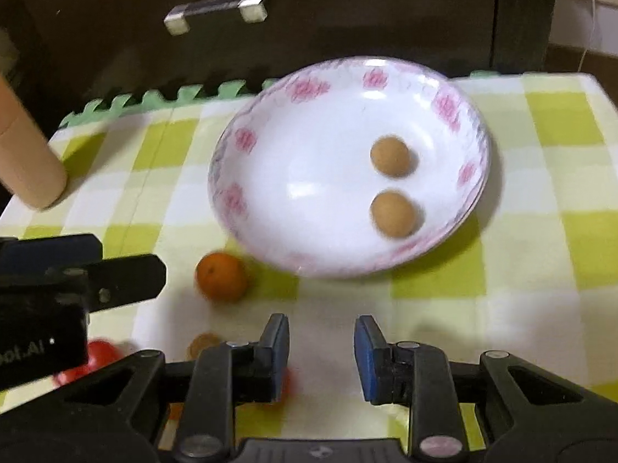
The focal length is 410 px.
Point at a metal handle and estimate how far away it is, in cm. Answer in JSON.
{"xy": [250, 4], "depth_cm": 28.7}
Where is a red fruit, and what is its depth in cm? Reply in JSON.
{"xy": [98, 353], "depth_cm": 22.0}
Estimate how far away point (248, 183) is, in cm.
28.4
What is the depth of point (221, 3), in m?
0.296
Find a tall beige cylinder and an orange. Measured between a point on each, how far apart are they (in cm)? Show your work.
Tall beige cylinder: at (24, 150), depth ≈ 28.7 cm
Orange: at (220, 276), depth ≈ 24.0 cm
Difference in the image plane ≈ 22.1 cm
Depth difference = 28.7 - 24.0 = 4.7 cm
Straight-line distance = √(difference in the image plane² + depth difference²) = √(22.1² + 4.7²) = 22.6 cm
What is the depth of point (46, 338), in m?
0.083
